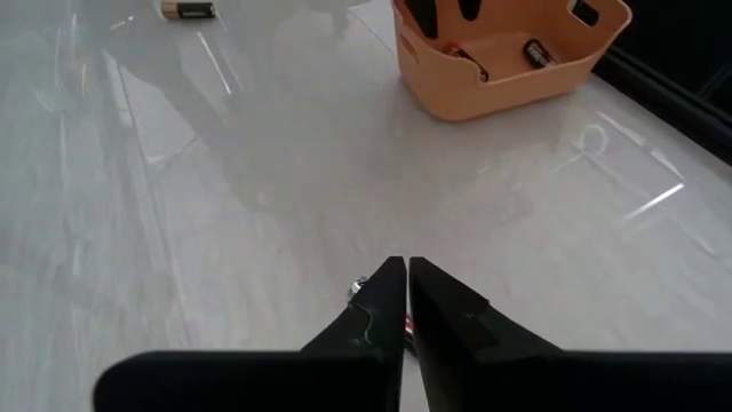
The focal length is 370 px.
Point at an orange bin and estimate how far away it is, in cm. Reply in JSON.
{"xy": [459, 97], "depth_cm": 25.4}
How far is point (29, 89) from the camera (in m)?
0.299
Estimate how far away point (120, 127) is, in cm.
27.3
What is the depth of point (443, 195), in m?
0.236
